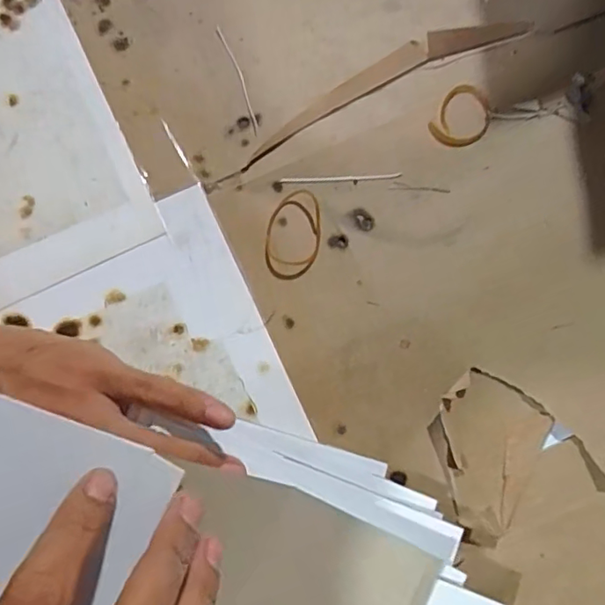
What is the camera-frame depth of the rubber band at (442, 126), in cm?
32.1
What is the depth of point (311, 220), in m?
0.305
